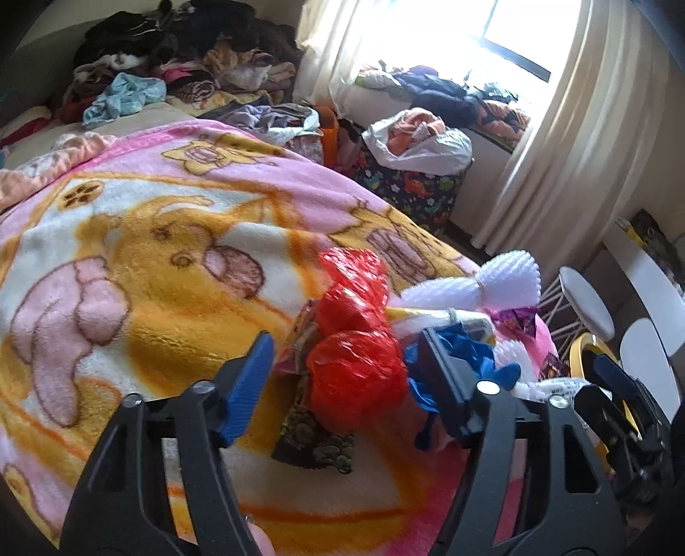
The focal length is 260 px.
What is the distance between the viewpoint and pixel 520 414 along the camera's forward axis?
61mm

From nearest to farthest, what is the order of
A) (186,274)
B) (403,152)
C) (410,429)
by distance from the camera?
(410,429), (186,274), (403,152)

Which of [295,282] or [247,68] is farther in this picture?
[247,68]

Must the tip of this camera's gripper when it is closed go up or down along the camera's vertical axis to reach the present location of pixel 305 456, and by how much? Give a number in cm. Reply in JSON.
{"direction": "down", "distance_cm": 6.4}

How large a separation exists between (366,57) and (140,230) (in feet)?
5.724

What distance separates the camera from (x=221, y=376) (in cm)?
8.0

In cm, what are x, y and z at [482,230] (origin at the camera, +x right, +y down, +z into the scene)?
(72.6, -21.5, 122.0)

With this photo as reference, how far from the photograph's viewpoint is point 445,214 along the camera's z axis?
3.873 ft

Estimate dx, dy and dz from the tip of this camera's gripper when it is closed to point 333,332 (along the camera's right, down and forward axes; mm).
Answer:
(-5, -1, 14)

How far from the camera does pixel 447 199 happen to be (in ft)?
3.606

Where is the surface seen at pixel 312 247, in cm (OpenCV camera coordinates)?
(-3.1, -2.5, 27.0)

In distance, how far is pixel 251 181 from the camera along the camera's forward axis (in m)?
0.347

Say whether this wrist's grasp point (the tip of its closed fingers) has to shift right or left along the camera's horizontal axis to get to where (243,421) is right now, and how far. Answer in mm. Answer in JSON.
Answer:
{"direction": "left", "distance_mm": 32}

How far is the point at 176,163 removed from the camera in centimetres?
35.6

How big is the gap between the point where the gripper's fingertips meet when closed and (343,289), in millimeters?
39

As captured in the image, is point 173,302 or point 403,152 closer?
point 173,302

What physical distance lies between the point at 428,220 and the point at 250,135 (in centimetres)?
87.0

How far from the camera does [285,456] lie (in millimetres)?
107

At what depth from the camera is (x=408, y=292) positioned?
23.5 centimetres

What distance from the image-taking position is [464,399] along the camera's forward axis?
6.8cm

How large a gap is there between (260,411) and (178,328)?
0.084 m

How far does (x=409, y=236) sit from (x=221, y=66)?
141.4 centimetres

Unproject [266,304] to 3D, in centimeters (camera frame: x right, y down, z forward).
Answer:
(-6.1, 2.6, 20.7)

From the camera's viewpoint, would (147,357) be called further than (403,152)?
No

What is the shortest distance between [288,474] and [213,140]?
0.577 meters

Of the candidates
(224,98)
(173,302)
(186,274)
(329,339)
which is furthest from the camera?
(224,98)

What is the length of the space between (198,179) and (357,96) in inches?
58.34
